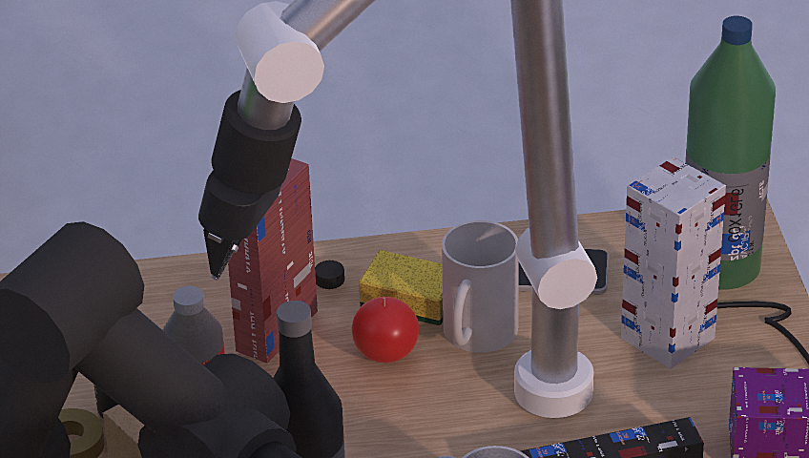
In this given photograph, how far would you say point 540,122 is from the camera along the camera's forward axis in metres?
2.226

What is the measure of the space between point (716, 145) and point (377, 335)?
15.75 inches

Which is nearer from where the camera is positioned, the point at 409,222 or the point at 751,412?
the point at 751,412

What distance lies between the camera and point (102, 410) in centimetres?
243.9

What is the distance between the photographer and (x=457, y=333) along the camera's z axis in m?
2.465

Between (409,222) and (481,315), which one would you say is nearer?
(481,315)

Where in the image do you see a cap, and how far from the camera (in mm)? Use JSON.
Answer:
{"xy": [329, 274], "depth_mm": 2608}

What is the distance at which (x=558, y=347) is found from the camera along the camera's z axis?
2399 mm

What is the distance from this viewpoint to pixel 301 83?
80.55 inches

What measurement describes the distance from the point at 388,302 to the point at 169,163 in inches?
55.20

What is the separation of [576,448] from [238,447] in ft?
1.419

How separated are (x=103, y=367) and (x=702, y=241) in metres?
0.714

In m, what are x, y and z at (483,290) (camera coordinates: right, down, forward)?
(0.081, 0.063, 2.471)

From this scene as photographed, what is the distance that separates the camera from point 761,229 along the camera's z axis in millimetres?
2573

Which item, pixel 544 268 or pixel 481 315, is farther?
pixel 481 315

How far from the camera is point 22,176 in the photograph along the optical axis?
3.817m

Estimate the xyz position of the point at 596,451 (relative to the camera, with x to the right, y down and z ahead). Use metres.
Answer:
(0.186, 0.215, 2.332)

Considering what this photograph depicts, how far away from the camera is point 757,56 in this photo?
8.061 ft
